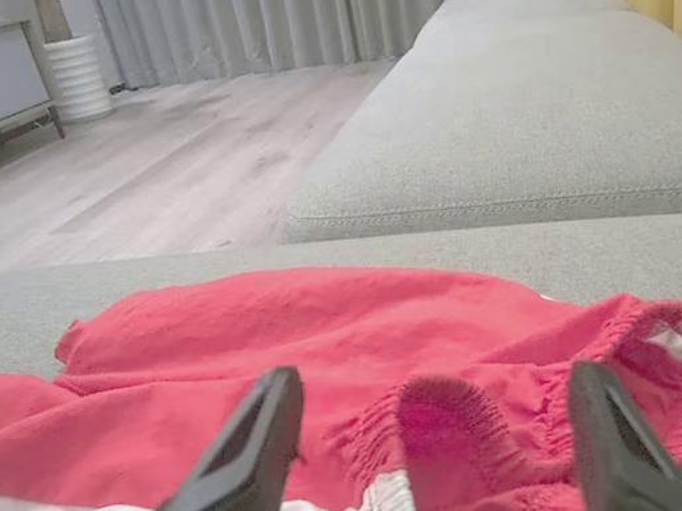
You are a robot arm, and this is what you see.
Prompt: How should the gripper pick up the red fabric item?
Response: Pinch a raised fold of the fabric between the fingers and lift it slowly.

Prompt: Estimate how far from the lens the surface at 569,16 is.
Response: 1350 mm

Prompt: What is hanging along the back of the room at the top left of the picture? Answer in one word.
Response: Curtain

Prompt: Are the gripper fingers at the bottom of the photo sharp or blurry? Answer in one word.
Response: Blurry

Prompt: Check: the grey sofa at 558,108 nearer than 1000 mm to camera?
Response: yes

